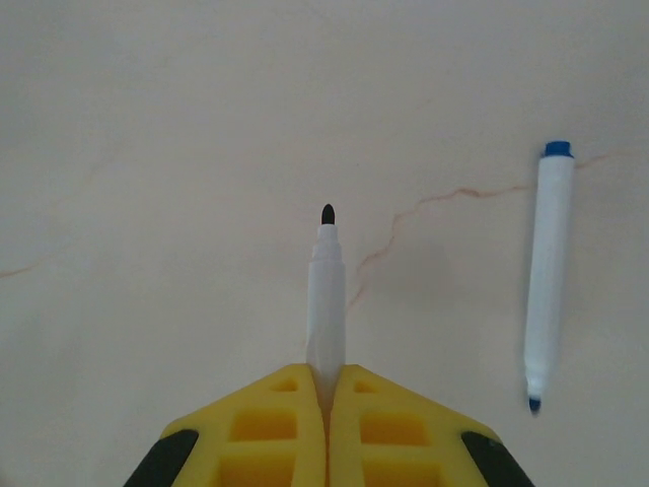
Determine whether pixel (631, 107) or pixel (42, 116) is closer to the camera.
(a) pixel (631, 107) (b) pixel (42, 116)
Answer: a
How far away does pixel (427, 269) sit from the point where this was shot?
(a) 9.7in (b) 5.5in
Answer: b
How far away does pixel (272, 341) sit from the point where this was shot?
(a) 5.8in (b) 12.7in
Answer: a
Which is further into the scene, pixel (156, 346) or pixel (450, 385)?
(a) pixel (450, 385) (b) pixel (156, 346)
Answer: b
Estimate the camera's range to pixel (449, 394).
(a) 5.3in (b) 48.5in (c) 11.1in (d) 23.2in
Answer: a
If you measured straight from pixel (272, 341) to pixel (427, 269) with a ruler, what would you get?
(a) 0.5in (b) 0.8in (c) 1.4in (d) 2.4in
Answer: d
